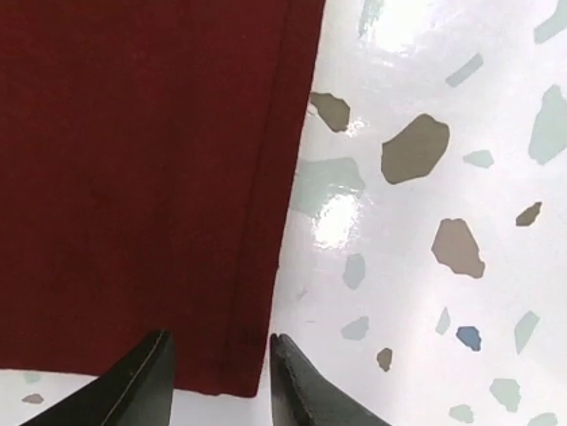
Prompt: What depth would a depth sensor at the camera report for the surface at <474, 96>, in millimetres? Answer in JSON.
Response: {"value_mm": 148}

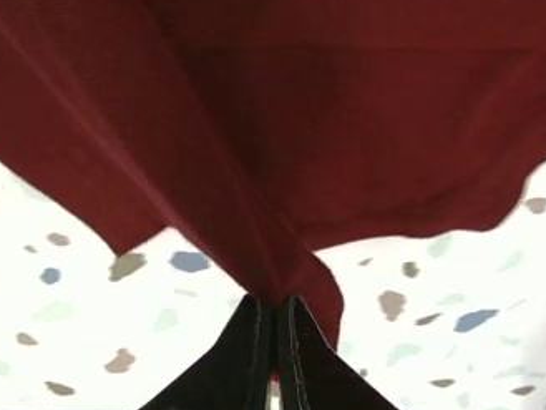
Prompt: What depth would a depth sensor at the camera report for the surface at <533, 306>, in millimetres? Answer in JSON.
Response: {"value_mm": 304}

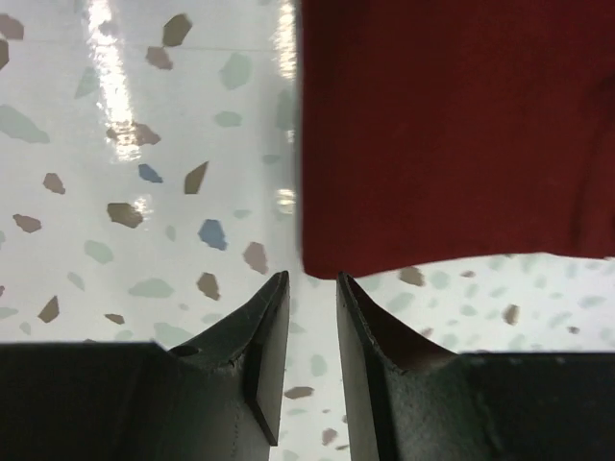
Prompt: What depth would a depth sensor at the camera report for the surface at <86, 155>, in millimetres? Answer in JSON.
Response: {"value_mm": 162}

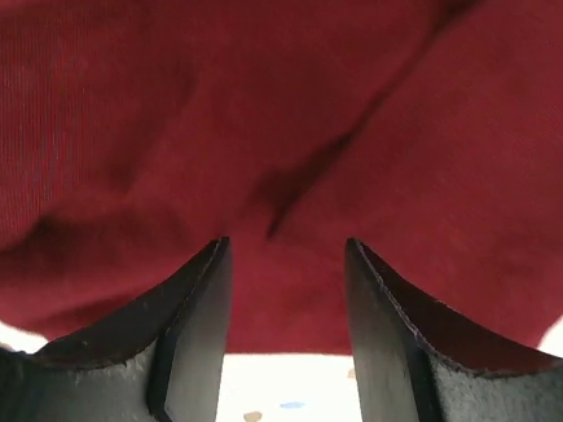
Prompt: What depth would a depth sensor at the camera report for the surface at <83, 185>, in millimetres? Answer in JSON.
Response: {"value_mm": 143}

